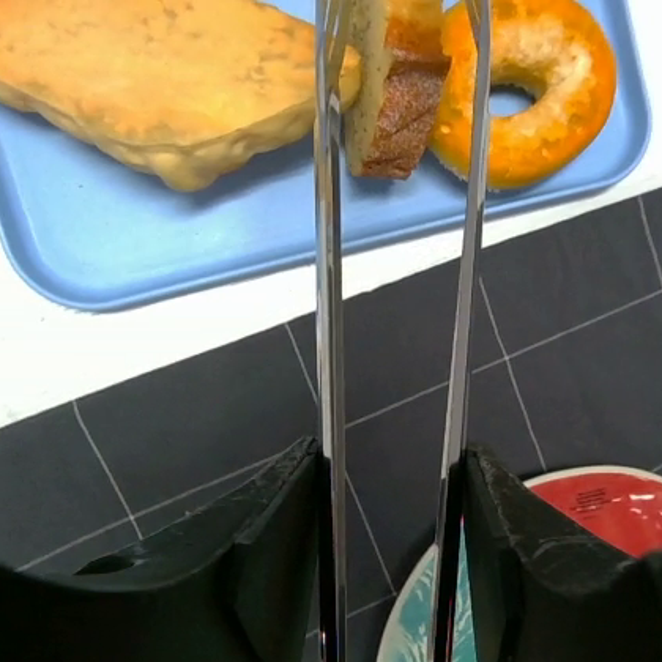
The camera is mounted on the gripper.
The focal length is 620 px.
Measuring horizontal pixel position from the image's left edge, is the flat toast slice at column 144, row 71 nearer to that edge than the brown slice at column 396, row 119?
yes

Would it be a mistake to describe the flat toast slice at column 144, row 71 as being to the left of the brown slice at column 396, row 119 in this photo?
no

